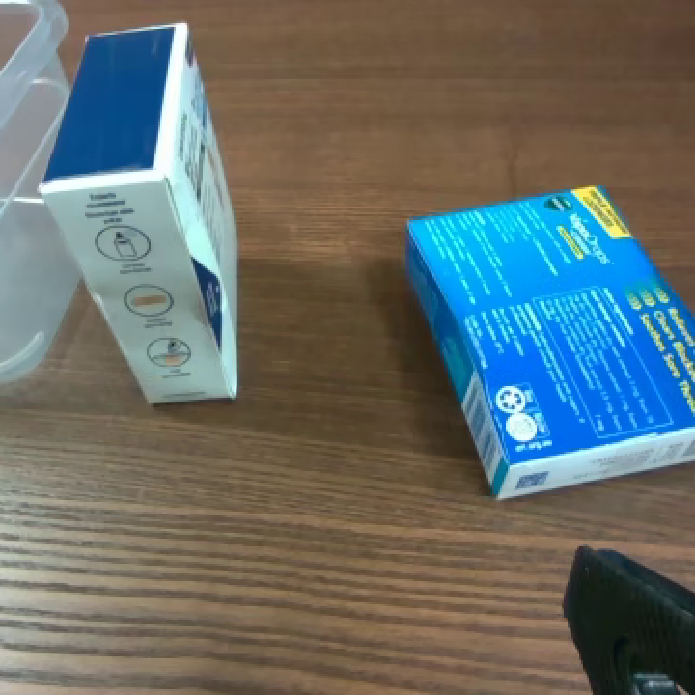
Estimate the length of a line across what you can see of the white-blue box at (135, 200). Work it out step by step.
Actual span ≈ 12.8 cm
Edges: (98, 36), (182, 401)
Apparent span = √((182 - 98)² + (401 - 36)²) = 375 px
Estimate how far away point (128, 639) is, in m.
0.193
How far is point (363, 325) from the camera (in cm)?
25.9
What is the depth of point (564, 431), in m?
0.190
